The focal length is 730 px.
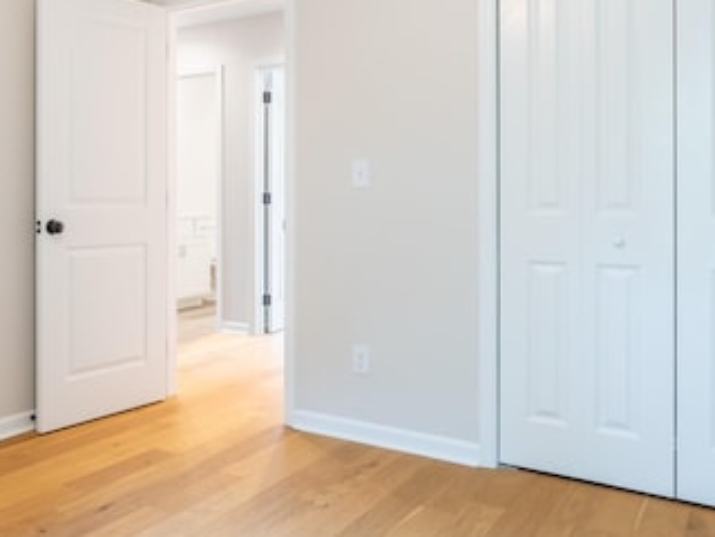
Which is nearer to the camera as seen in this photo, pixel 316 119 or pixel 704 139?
pixel 704 139

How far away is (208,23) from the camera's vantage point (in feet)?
18.6

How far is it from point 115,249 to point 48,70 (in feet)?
3.02

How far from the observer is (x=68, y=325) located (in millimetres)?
3292

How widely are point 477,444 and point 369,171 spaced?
3.94 feet

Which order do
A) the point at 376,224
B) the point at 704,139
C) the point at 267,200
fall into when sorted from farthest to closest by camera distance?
the point at 267,200 → the point at 376,224 → the point at 704,139

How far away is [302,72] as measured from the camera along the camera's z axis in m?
3.29

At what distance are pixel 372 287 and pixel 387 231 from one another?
0.26m

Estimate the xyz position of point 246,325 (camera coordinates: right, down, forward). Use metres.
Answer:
(-0.89, 0.43, 5.74)

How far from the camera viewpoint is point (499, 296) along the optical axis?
3003 millimetres

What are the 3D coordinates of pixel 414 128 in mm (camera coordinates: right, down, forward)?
(232, -598, 3065)

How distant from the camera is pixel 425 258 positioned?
3111 mm

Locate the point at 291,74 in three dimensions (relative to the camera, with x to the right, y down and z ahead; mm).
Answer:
(-313, -912, 3311)

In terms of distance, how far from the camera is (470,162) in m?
2.97

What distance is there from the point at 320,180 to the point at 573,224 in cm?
110

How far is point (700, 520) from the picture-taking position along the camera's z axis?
2.63 meters

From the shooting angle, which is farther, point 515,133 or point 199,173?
point 199,173

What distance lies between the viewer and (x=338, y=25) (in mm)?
3188

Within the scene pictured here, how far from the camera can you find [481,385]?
304cm

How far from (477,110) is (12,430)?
2467 mm

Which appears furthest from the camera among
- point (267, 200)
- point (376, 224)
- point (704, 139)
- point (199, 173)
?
point (199, 173)

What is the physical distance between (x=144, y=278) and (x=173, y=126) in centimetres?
83

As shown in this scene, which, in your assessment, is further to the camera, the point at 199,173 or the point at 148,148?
the point at 199,173
